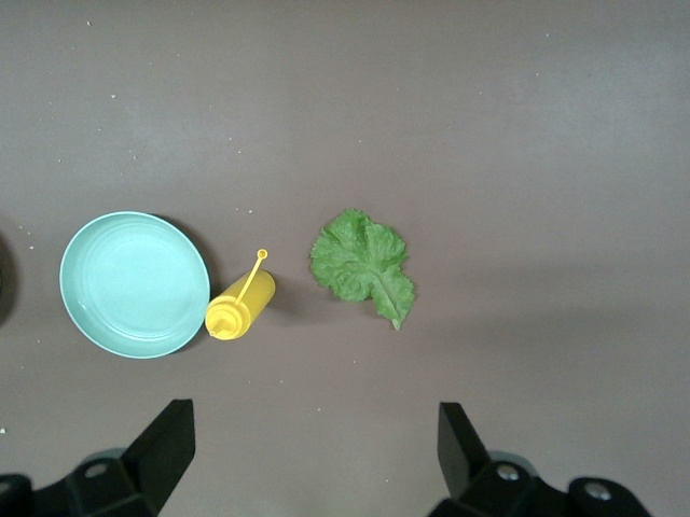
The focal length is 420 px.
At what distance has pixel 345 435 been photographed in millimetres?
602

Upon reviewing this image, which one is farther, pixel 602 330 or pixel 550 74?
pixel 602 330

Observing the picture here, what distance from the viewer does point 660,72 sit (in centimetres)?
50.6

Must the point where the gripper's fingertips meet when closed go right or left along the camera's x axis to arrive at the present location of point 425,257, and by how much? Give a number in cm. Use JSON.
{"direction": "right", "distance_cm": 11.3}

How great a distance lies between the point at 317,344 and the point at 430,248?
0.664ft

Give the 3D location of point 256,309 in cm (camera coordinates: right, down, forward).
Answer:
(-10.0, 5.4, 45.6)

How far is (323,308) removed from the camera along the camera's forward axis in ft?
1.867

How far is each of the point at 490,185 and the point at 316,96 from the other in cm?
24.7

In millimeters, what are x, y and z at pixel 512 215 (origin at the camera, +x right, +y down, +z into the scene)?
(214, -58, 540)

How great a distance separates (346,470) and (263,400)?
0.533 ft

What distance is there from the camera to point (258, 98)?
521 mm

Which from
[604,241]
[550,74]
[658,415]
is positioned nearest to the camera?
[550,74]

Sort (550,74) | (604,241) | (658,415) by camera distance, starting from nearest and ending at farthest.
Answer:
1. (550,74)
2. (604,241)
3. (658,415)

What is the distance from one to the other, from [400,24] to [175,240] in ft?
1.289

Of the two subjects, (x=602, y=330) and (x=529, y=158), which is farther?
(x=602, y=330)

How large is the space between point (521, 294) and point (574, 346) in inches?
4.22

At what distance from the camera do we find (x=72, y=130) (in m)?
0.533

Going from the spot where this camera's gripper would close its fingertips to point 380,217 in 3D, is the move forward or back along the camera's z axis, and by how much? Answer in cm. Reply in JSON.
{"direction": "forward", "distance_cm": 38.1}

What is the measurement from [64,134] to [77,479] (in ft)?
1.870

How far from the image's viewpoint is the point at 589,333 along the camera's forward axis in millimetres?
566

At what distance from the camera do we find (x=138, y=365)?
23.21 inches

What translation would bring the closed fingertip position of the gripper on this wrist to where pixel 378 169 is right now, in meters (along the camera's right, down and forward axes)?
(0.051, -0.176, 0.370)

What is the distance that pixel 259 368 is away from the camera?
587 mm

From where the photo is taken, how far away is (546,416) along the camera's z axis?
23.19 inches

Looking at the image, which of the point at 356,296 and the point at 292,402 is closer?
the point at 356,296

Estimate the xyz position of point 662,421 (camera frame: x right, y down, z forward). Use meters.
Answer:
(0.446, 0.229, 0.586)

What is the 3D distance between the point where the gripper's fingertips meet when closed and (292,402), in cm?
45.9
